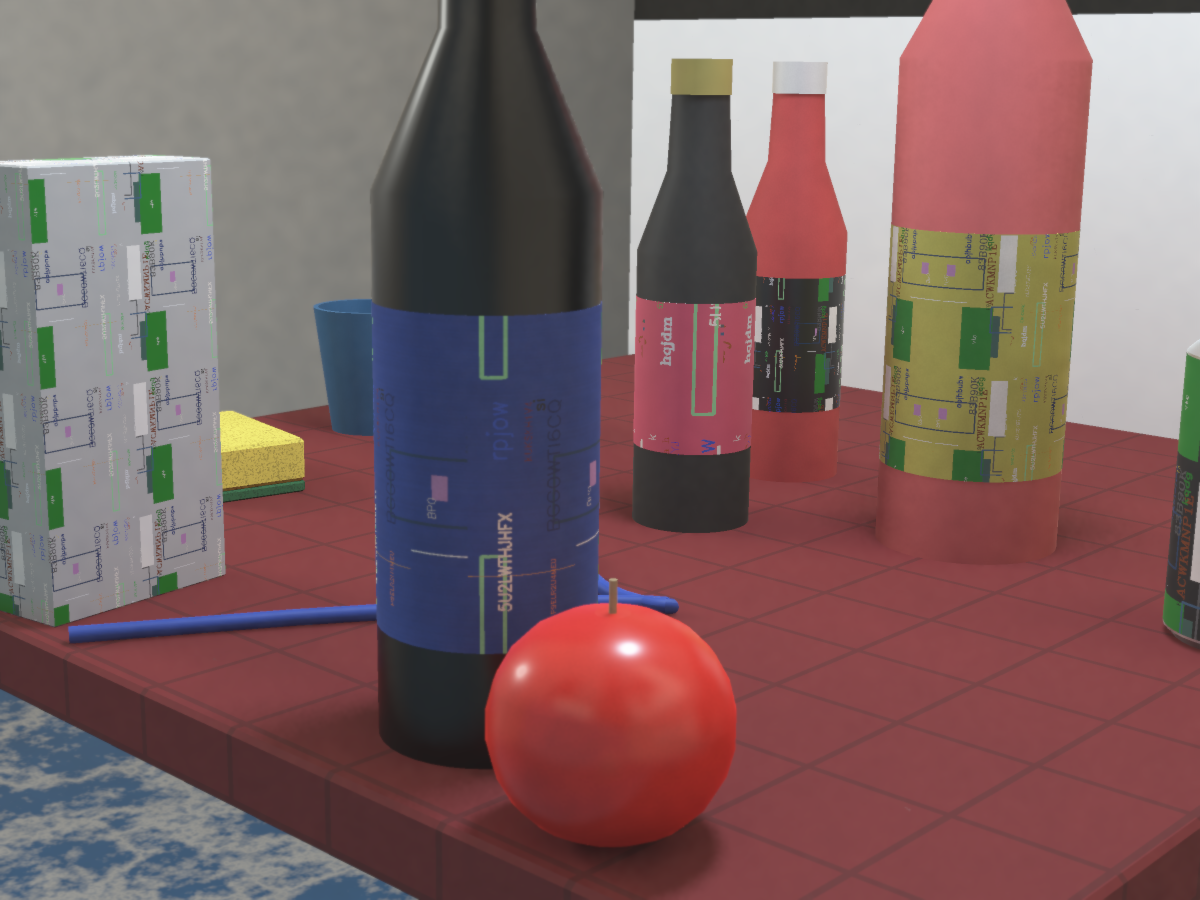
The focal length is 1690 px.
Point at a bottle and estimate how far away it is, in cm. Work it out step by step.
Pixel: (797, 288)
Edge pixels: (794, 62), (800, 481)
Span in the image = √((800 − 794)² + (481 − 62)²) = 419 px
Real span ≈ 23.1 cm
Distance = focal length × real span / span in the image = 1690 × 23.1 / 419 = 93.2 cm
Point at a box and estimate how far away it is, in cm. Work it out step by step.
Pixel: (107, 384)
Edge pixels: (97, 157), (113, 609)
Span in the image = √((113 − 97)² + (609 − 157)²) = 452 px
Real span ≈ 18.8 cm
Distance = focal length × real span / span in the image = 1690 × 18.8 / 452 = 70.3 cm
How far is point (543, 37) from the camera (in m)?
4.43
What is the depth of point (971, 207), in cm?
76.2
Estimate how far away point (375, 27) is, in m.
4.01
